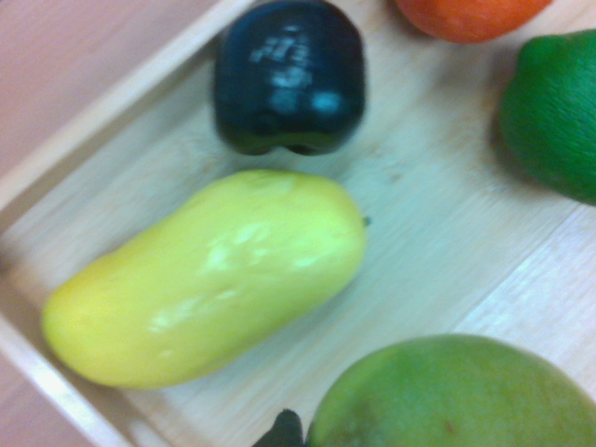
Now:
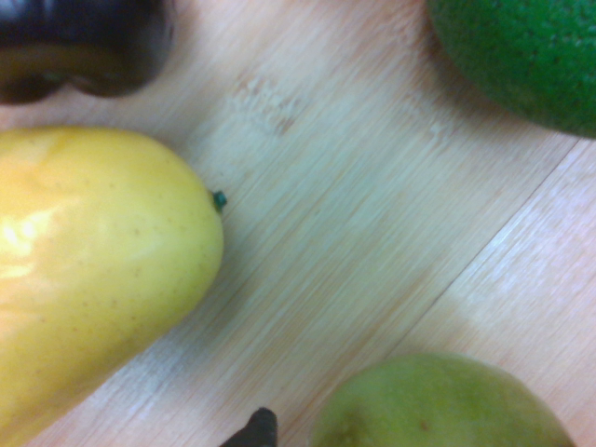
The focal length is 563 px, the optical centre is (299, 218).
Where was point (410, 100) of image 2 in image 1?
[475, 169]
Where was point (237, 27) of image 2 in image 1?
[371, 114]
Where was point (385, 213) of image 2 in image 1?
[451, 241]
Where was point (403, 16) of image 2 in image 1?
[476, 118]
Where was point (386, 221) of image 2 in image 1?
[452, 246]
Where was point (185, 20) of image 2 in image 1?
hidden
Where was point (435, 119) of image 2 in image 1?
[490, 183]
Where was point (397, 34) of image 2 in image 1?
[470, 127]
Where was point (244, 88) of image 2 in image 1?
[373, 153]
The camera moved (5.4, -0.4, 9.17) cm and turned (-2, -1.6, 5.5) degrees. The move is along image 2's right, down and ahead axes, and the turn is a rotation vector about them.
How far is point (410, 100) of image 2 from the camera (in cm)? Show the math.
In image 1: (475, 169)
Lens distortion: small
With the camera's turn undone = (475, 169) rotated by (2, 1.6, -5.5) degrees = (487, 131)
Parallax in x = 487 − 410 = 77 px
Pixels from centre = 487 − 299 = 188 px
Depth = (focal length × move right − pixels from centre × move ahead) / parallax = (563 × 5.4 − 188 × 9.17) / 77 = (3040.2 − 1723.96) / 77 = 1316.24 / 77 = 17.1 cm
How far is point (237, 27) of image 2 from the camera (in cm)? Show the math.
In image 1: (371, 114)
Lens distortion: small
With the camera's turn undone = (371, 114) rotated by (2, 1.6, -5.5) degrees = (376, 86)
Parallax in x = 376 − 237 = 139 px
Pixels from centre = 376 − 299 = 77 px
Depth = (focal length × move right − pixels from centre × move ahead) / parallax = (563 × 5.4 − 77 × 9.17) / 139 = (3040.2 − 706.09) / 139 = 2334.11 / 139 = 16.8 cm
